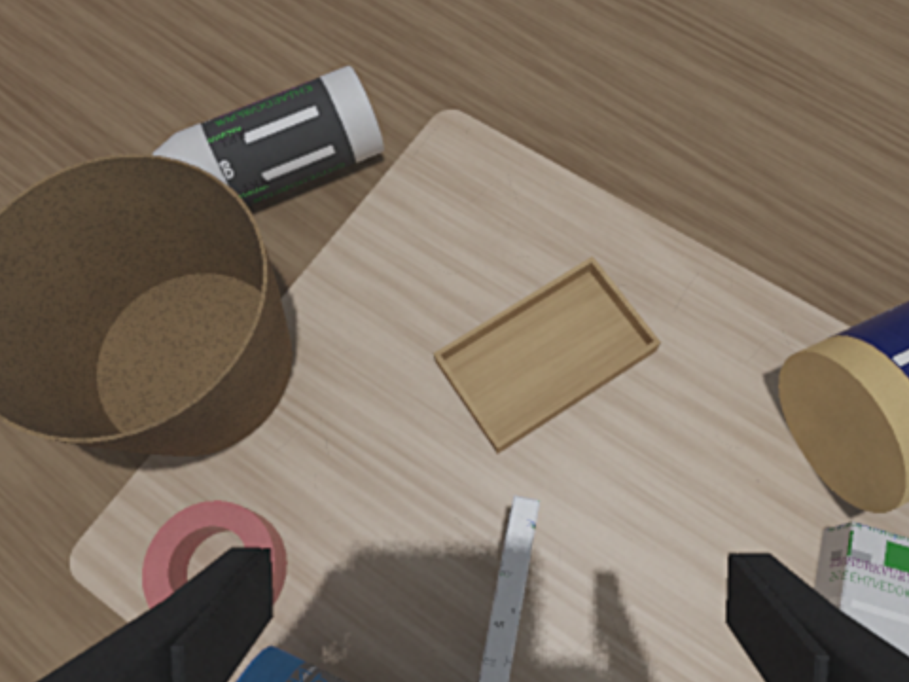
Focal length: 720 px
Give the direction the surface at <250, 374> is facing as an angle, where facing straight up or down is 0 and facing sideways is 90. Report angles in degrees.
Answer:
Approximately 82°.
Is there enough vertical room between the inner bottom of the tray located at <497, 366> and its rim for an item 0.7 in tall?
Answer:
No.
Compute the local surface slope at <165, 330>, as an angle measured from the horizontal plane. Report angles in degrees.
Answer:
Approximately 0°.
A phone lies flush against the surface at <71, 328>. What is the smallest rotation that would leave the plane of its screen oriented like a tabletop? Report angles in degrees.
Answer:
Approximately 80°.
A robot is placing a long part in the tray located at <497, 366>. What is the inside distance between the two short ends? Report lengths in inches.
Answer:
Approximately 3.3 in.
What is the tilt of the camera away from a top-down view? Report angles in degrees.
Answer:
Approximately 22°.
